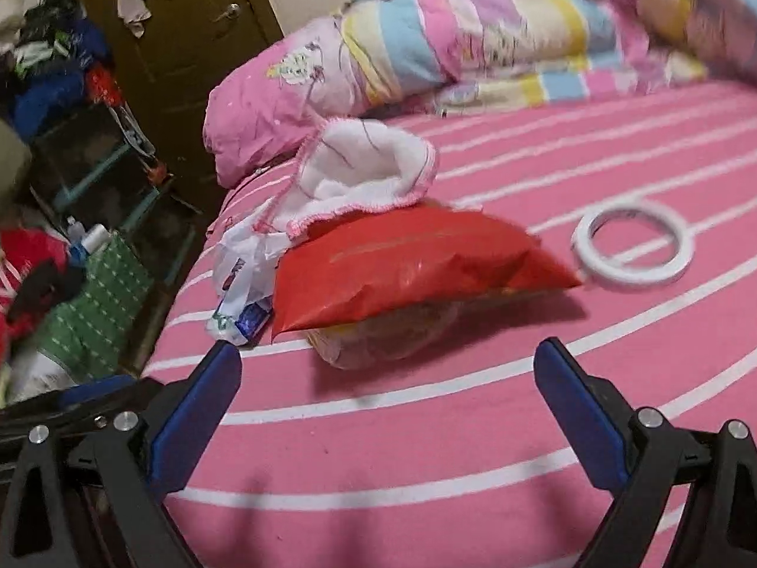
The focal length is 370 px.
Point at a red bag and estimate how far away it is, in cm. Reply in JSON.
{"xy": [385, 262], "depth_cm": 20.6}
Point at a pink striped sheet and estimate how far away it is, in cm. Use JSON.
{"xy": [424, 486], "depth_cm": 16.9}
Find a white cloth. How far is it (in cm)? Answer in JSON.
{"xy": [132, 11], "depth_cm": 112.0}
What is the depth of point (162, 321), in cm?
111.3
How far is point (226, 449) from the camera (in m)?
0.217
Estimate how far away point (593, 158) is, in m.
0.350
